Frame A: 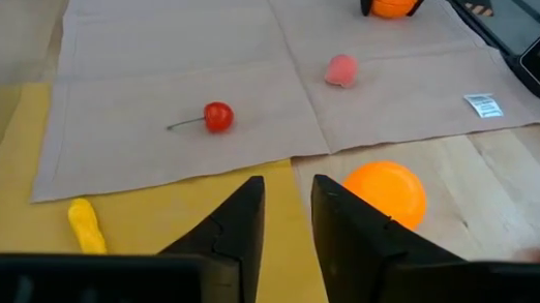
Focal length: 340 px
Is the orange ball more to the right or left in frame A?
right
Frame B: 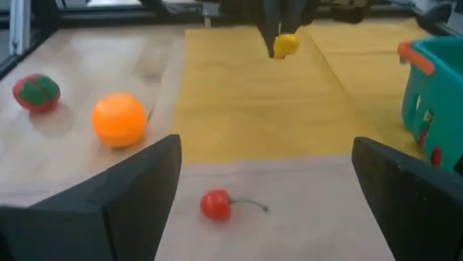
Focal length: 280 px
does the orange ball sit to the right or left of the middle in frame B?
left
